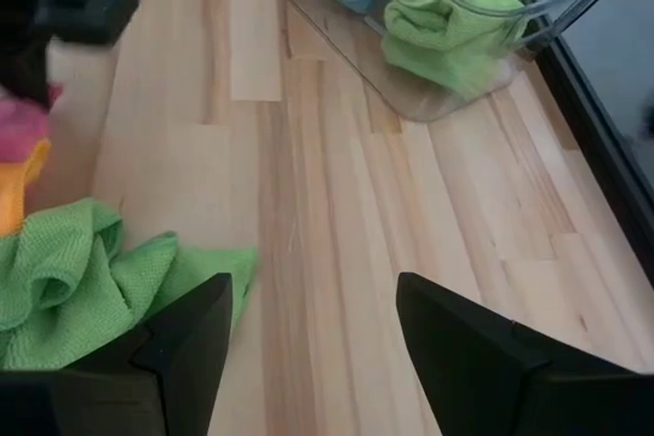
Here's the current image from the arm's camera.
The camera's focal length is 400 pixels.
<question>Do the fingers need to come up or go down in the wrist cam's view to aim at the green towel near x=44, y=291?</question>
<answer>down</answer>
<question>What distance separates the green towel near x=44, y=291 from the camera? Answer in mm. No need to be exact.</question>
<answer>182</answer>
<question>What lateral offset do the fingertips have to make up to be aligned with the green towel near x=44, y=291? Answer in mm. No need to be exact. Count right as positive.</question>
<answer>-123</answer>
